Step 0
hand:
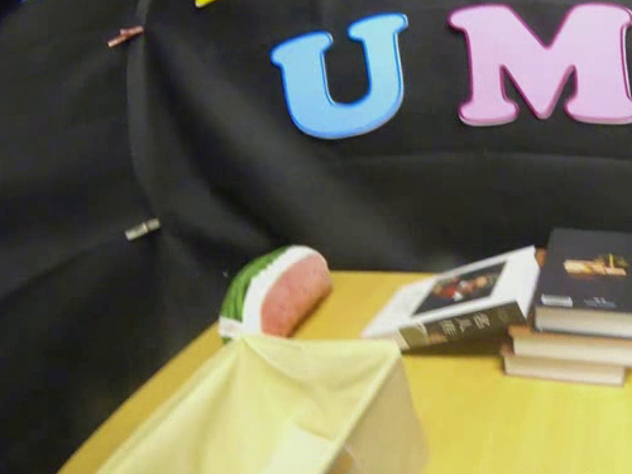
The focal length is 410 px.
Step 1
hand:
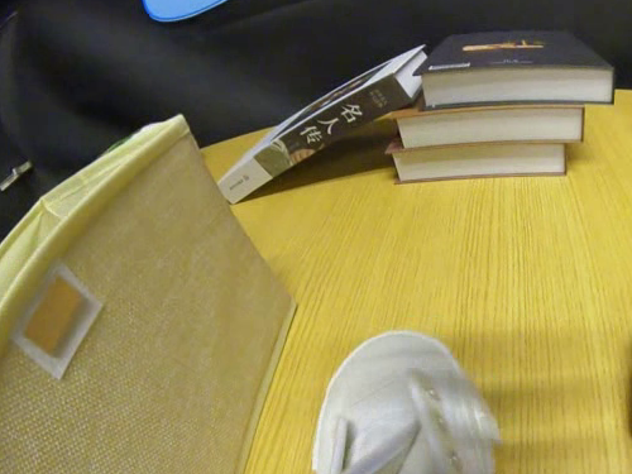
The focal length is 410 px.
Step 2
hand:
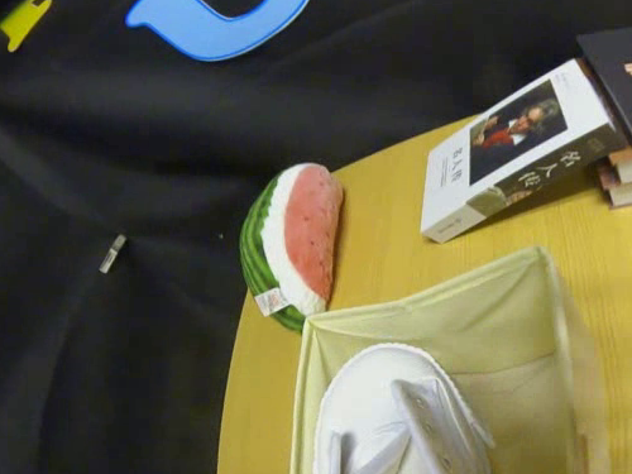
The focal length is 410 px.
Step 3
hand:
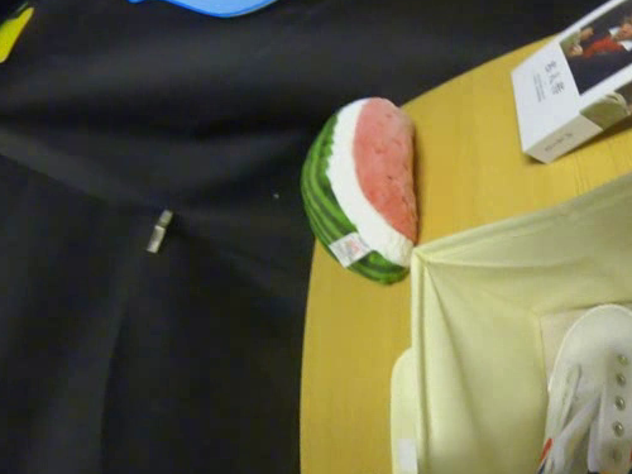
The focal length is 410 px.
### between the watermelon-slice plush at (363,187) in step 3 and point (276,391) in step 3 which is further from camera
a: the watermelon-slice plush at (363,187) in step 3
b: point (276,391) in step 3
b: point (276,391) in step 3

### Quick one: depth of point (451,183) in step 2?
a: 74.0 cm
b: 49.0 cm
b: 49.0 cm

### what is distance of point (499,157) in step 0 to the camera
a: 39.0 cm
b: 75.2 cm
b: 75.2 cm

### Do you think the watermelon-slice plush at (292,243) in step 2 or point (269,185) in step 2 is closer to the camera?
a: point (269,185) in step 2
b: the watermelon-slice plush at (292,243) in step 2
b: the watermelon-slice plush at (292,243) in step 2

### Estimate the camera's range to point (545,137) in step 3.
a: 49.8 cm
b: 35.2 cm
b: 35.2 cm

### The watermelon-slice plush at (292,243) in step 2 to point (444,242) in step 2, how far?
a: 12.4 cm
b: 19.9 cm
b: 19.9 cm

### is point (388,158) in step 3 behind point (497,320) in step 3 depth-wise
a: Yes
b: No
a: Yes

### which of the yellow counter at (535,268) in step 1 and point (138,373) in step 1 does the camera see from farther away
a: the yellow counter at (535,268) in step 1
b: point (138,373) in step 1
a: the yellow counter at (535,268) in step 1

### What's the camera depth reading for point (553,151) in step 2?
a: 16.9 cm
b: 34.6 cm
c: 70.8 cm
b: 34.6 cm

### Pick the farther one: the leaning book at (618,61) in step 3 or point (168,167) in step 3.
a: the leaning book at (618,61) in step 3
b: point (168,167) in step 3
b: point (168,167) in step 3

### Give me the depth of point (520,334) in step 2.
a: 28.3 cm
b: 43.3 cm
a: 28.3 cm

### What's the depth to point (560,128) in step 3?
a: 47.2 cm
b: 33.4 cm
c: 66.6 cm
b: 33.4 cm

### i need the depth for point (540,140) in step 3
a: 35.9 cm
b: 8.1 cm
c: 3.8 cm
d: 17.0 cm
a: 35.9 cm

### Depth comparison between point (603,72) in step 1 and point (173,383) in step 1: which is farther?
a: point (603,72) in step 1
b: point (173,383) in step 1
a: point (603,72) in step 1

